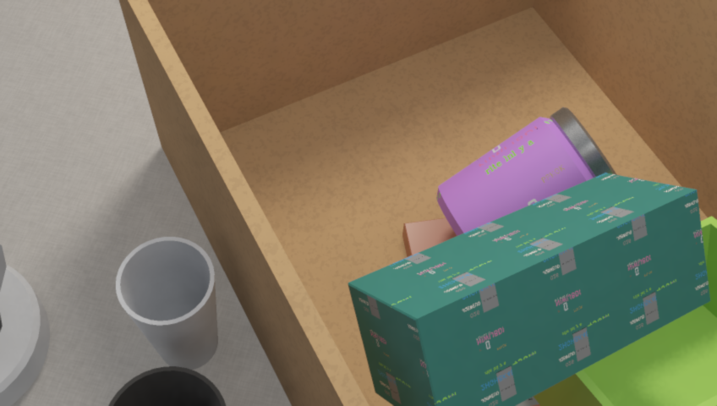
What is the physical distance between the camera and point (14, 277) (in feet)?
2.23

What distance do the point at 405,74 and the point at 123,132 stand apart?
0.26 metres

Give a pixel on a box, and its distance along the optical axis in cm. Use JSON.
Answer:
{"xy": [533, 294], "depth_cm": 46.0}

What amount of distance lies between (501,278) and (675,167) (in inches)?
15.37

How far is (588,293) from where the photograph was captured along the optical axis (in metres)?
0.48

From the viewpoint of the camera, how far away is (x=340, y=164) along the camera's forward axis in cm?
78.0

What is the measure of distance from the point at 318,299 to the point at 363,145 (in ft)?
0.51

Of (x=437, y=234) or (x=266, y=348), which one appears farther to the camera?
(x=437, y=234)

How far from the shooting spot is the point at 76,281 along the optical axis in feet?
2.36

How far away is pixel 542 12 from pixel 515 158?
0.940 ft

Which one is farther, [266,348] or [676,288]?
[266,348]

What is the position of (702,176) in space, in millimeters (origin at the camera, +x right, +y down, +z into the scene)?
(289, -22, 746)

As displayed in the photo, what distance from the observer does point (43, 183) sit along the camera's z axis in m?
0.77

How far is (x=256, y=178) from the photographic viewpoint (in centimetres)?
77.1

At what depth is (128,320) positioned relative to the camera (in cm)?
70.3

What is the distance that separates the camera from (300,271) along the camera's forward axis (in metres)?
0.72

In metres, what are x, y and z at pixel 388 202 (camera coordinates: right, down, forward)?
(0.026, 0.000, 0.761)

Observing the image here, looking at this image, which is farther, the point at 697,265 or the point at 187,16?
the point at 187,16
